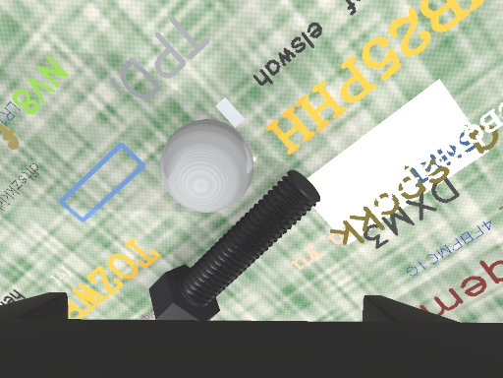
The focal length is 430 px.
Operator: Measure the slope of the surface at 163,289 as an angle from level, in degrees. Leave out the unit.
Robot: 60
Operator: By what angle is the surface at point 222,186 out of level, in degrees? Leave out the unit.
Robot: 24
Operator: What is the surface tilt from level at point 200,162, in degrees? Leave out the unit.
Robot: 25
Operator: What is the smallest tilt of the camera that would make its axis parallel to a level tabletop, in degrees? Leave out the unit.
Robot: 64
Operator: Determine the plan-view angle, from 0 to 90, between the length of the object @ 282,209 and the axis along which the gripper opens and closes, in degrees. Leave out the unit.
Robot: 50
